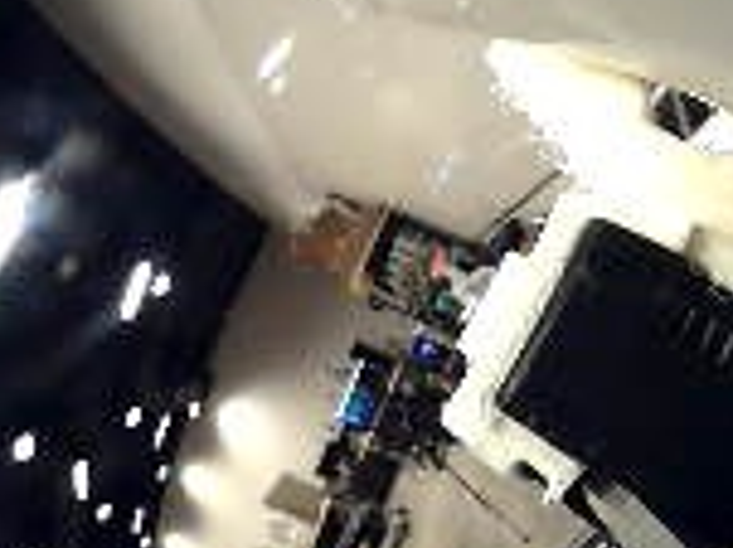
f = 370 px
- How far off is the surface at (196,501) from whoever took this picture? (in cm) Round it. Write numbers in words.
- five hundred sixty-nine centimetres
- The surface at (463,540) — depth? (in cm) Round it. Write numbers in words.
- two hundred thirty-eight centimetres
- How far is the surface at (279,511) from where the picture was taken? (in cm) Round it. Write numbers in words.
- five hundred thirty centimetres
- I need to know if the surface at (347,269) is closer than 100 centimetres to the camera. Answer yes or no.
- no
